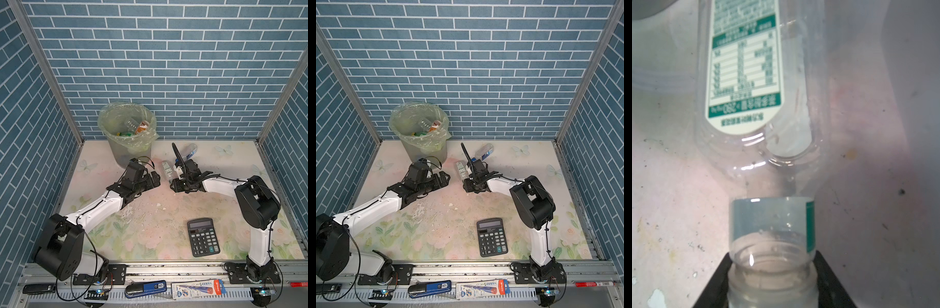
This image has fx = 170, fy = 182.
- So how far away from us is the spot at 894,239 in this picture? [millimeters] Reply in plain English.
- Approximately 101 mm.
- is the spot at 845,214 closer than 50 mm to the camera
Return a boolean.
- False
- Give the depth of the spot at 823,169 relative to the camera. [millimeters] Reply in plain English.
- Looks like 113 mm.
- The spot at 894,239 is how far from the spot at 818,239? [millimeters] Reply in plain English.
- Roughly 41 mm.
